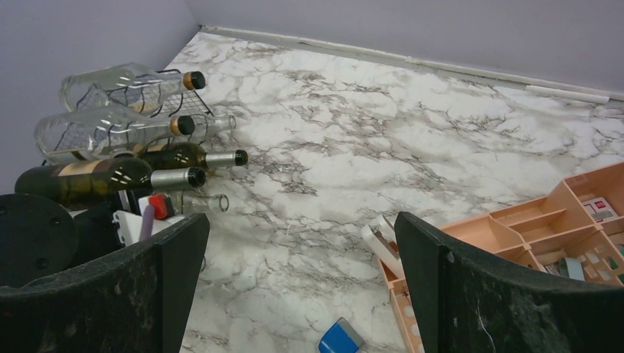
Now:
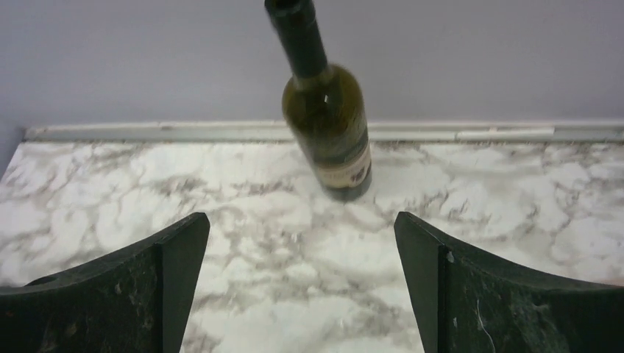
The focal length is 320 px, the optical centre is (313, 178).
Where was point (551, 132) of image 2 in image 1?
[606, 99]
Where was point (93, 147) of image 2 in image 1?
[248, 42]
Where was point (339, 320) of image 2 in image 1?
[398, 175]
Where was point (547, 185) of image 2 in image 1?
[588, 129]
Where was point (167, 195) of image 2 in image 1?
[294, 80]
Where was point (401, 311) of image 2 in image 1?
[445, 179]
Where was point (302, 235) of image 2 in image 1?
[386, 121]
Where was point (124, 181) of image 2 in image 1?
[266, 66]
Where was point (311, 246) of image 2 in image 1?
[391, 129]
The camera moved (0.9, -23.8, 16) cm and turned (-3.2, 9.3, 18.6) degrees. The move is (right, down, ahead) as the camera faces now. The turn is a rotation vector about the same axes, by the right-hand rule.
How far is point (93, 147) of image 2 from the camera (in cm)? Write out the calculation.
In image 1: (248, 42)
Lens distortion: small
Corrected for the turn = (248, 42) rotated by (3.2, -9.3, -18.6) degrees = (143, 51)
Parallax in y = 51 - 147 = -96 px
Pixels from centre = 51 - 178 = -127 px
Depth = (focal length * move down - pixels from centre * move ahead) / parallax = (320 * (-23.8) - (-127) * 16) / (-96) = (-7616 - (-2032)) / (-96) = -5584 / (-96) = 58.2 cm
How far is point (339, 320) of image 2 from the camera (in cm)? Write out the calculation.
In image 1: (398, 175)
Lens distortion: small
Corrected for the turn = (398, 175) rotated by (3.2, -9.3, -18.6) degrees = (337, 140)
Parallax in y = 140 - 320 = -180 px
Pixels from centre = 140 - 178 = -38 px
Depth = (focal length * move down - pixels from centre * move ahead) / parallax = (320 * (-23.8) - (-38) * 16) / (-180) = (-7616 - (-608)) / (-180) = -7008 / (-180) = 38.9 cm
